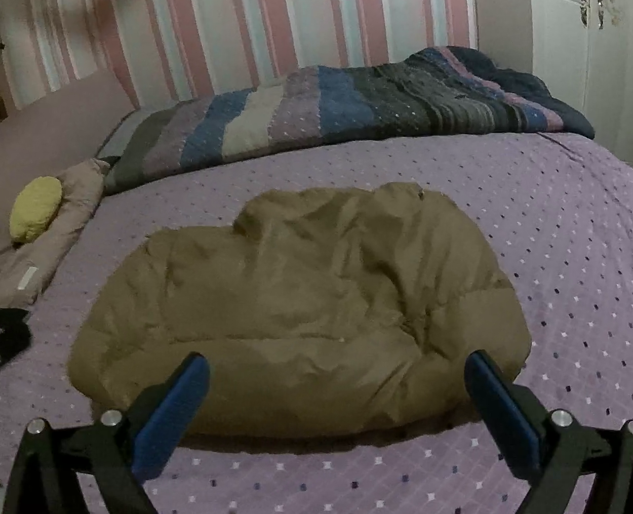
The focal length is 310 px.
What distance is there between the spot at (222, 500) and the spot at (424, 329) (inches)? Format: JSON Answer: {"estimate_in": 11.3}
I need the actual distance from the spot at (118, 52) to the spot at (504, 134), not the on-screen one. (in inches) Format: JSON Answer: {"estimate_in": 84.0}
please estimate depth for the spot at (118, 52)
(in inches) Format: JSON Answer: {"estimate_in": 53.8}
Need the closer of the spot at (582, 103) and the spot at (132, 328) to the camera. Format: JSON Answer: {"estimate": "spot at (132, 328)"}
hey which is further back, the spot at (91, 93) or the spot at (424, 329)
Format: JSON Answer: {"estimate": "spot at (91, 93)"}
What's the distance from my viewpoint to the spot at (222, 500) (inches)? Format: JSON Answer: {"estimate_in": 10.1}
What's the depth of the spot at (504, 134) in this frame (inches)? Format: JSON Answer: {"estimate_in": 30.5}
